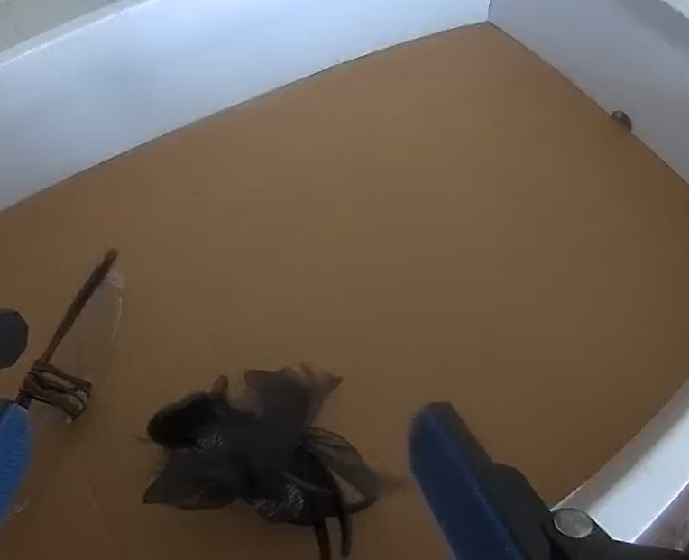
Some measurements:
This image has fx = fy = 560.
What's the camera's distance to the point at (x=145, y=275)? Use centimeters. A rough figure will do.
approx. 27 cm

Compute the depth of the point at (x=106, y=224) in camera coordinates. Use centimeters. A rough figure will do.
approx. 29 cm

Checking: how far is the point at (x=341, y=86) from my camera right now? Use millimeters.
approx. 361 mm

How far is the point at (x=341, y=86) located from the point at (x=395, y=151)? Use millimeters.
approx. 70 mm

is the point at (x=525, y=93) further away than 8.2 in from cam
yes

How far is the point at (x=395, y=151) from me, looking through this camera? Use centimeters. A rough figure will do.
approx. 33 cm

